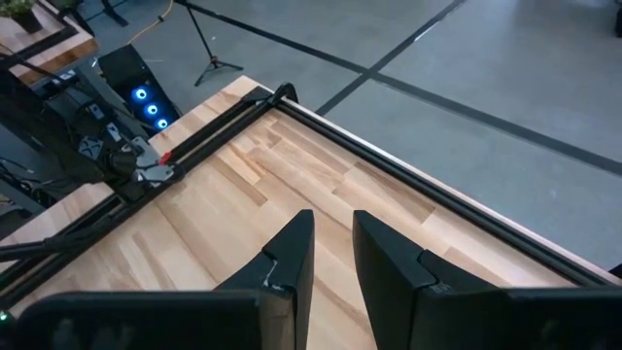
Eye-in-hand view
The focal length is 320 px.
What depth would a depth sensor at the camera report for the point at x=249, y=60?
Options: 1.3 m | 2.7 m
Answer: 2.7 m
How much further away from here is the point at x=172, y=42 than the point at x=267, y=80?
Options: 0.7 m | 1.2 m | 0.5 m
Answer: 0.7 m
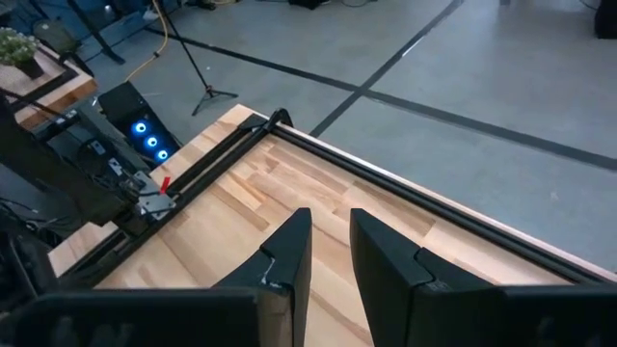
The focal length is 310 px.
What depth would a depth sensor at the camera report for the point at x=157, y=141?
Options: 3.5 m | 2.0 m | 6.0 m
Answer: 2.0 m
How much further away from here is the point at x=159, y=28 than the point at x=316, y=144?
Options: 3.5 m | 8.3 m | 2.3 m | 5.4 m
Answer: 3.5 m
